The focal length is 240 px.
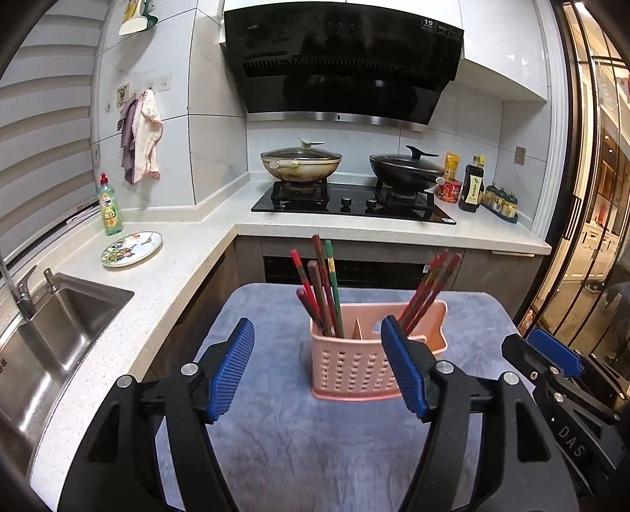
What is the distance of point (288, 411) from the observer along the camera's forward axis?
0.992ft

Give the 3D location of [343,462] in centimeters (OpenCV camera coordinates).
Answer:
(3.7, 27.0, 23.2)

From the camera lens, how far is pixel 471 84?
0.873 m

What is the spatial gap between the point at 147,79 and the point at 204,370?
2.953 ft

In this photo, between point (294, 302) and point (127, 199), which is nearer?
point (294, 302)

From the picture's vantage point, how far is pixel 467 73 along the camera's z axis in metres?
0.841

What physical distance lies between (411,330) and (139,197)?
0.923m

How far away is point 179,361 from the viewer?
427 millimetres

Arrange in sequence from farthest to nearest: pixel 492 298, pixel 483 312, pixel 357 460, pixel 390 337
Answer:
pixel 492 298, pixel 483 312, pixel 357 460, pixel 390 337

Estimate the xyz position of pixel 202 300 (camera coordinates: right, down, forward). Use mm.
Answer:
(-270, 105, 532)

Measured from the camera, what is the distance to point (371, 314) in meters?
0.314

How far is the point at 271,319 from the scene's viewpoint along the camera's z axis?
477mm

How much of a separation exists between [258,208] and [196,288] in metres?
0.415

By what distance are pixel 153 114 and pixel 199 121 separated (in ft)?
0.545

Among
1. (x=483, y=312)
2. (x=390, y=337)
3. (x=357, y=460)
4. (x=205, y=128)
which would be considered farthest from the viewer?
(x=205, y=128)

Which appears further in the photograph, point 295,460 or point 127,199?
point 127,199

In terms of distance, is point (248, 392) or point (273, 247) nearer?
point (248, 392)

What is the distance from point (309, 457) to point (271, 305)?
32.8 cm

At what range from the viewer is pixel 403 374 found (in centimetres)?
8.3

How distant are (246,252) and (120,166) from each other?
0.603 m

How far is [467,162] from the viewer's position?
1.108 meters

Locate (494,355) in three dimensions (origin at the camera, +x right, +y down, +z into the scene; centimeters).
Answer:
(35.8, 19.9, 35.7)

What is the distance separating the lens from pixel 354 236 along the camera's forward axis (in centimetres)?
73.3
